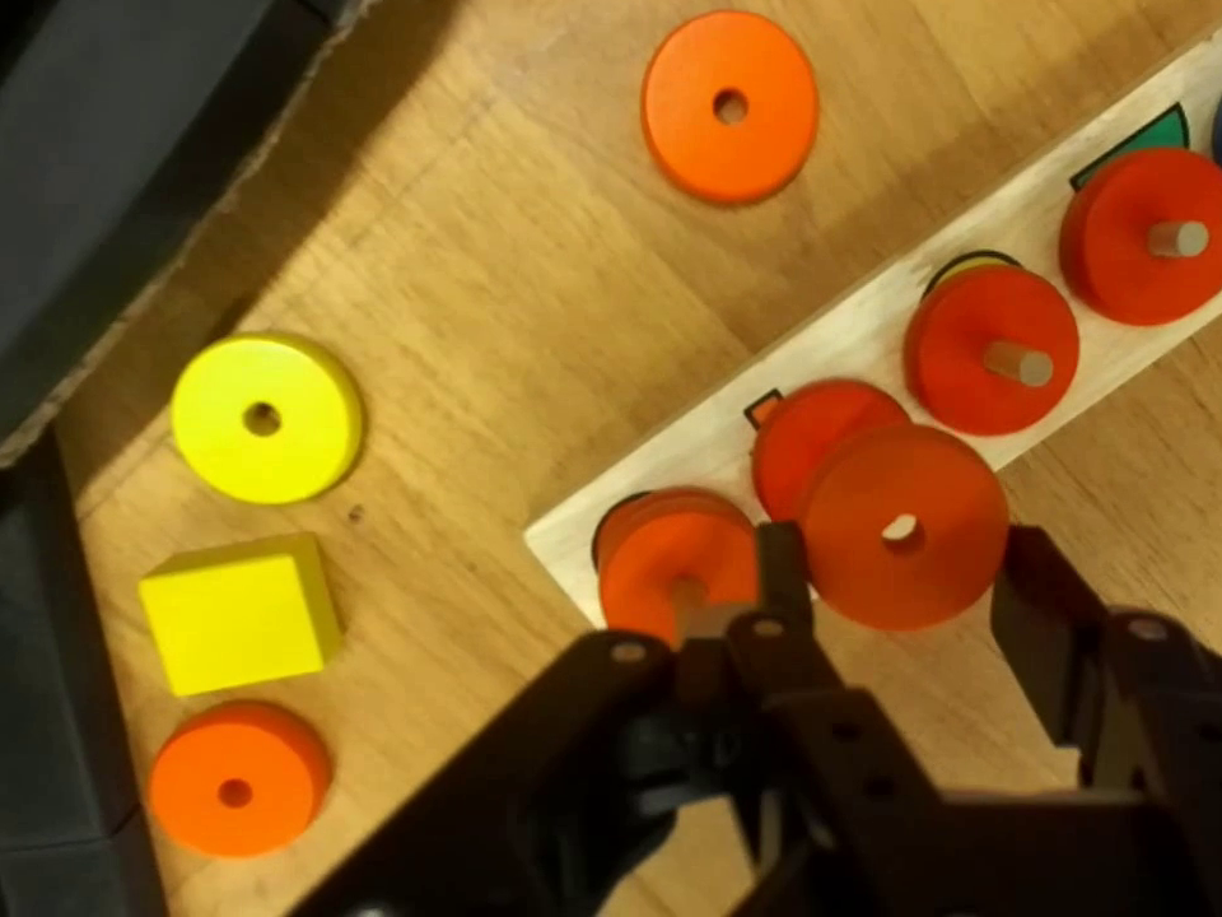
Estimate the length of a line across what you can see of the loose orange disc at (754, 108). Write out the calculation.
Actual size ≈ 3.6 cm
Edges: (642, 108), (817, 108)
Size in the image = 817 − 642 = 175 px
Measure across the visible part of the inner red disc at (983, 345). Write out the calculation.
Actual size ≈ 3.7 cm
Edges: (919, 305), (1063, 395)
Size in the image = √((1063 − 919)² + (395 − 305)²) = 170 px
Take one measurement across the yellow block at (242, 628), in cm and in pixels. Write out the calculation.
Actual size ≈ 3.1 cm
Edges: (226, 546), (254, 684)
Size in the image = √((254 − 226)² + (684 − 546)²) = 141 px
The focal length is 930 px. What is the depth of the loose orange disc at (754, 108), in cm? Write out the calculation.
Depth = focal length × actual size / size in the image = 930 × 3.6 / 175 = 19.1 cm
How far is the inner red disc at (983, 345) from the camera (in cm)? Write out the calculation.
Depth = focal length × actual size / size in the image = 930 × 3.7 / 170 = 20.2 cm
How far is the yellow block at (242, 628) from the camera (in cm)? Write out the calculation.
Depth = focal length × actual size / size in the image = 930 × 3.1 / 141 = 20.4 cm
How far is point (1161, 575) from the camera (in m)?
0.24
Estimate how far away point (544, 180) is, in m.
0.20
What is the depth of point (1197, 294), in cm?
19.7
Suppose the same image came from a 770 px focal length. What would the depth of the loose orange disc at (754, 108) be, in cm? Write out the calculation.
Depth = focal length × actual size / size in the image = 770 × 3.6 / 175 = 15.8 cm
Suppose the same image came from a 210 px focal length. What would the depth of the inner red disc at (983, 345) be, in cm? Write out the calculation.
Depth = focal length × actual size / size in the image = 210 × 3.7 / 170 = 4.6 cm
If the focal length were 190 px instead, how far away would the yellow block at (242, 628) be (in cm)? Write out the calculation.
Depth = focal length × actual size / size in the image = 190 × 3.1 / 141 = 4.2 cm
